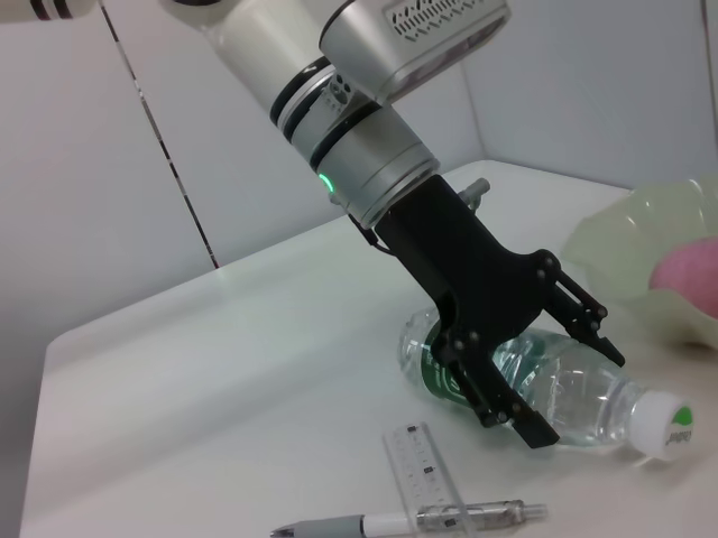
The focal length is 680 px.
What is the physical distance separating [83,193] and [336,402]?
455 millimetres

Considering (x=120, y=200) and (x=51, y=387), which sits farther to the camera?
(x=120, y=200)

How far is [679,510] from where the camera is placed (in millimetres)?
322

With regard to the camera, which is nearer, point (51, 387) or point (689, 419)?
point (689, 419)

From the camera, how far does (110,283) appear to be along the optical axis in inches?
32.32

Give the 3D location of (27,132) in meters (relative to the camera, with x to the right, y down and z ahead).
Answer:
(-0.365, -0.149, 0.739)

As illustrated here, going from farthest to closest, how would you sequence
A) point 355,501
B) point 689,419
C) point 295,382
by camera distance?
point 295,382, point 355,501, point 689,419

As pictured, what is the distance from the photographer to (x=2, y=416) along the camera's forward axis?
0.815 meters

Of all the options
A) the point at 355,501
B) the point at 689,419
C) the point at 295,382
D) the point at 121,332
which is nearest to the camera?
the point at 689,419

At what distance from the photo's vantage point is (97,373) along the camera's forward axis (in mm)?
661

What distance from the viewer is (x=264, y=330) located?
644 mm

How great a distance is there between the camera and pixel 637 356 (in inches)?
17.23

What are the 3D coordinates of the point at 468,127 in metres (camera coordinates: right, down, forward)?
(0.137, -0.194, 0.918)

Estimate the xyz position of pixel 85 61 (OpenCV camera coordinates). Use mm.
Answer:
(-302, -226, 739)

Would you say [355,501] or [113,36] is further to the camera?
[113,36]

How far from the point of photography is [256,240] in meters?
0.876

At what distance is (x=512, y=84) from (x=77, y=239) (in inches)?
21.13

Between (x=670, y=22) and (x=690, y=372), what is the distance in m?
0.298

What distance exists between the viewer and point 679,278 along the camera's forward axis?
406 mm

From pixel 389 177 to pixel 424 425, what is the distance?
0.583 feet

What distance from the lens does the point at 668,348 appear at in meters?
0.437

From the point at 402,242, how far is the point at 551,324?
0.660 feet

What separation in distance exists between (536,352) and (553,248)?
0.889ft
